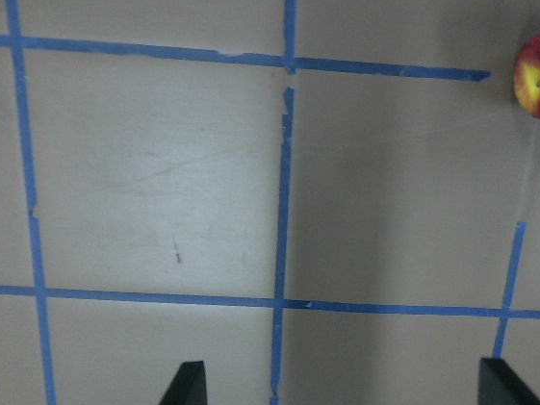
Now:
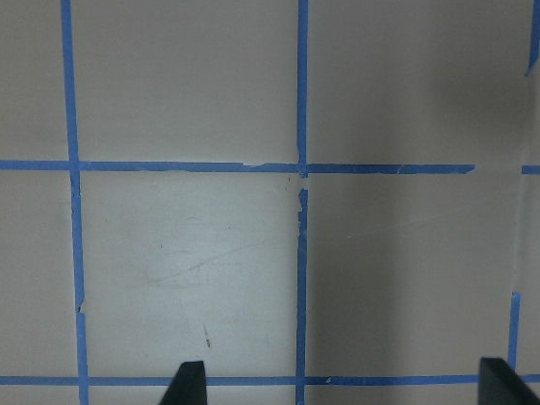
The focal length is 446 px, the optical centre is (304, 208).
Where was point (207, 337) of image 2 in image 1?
[177, 251]
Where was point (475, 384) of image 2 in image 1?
[465, 316]
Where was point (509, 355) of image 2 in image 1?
[506, 289]
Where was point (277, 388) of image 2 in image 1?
[254, 309]
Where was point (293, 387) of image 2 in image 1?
[270, 309]
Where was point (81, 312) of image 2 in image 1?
[33, 215]
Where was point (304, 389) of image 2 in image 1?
[282, 312]
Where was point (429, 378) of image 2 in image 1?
[417, 307]
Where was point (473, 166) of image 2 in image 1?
[488, 73]
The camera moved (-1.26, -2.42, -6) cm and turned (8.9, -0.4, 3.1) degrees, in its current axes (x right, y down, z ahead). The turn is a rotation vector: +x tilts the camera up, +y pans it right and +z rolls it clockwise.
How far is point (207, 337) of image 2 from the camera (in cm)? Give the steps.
In image 1: (177, 251)
Lens distortion: small
Without the rotation = (177, 251) rotated by (-8.9, 0.4, -3.1) degrees = (181, 329)
Shift in x = 181 - 207 = -26 px
Pixels from centre = 181 - 304 = -123 px
Depth = (focal length × move right - pixels from centre × move ahead) / shift = (446 × (-1.26) - (-123) × (-6)) / (-26) = (-561.96 - 738) / (-26) = -1299.96 / (-26) = 50.0 cm
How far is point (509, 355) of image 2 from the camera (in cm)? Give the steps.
In image 1: (506, 289)
Lens distortion: small
Without the rotation = (506, 289) rotated by (-8.9, 0.4, -3.1) degrees = (524, 352)
Shift in x = 524 - 509 = 15 px
Pixels from centre = 524 - 304 = 220 px
Depth = (focal length × move right - pixels from centre × move ahead) / shift = (446 × (-1.26) - 220 × (-6)) / 15 = (-561.96 - (-1320)) / 15 = 758.04 / 15 = 50.5 cm
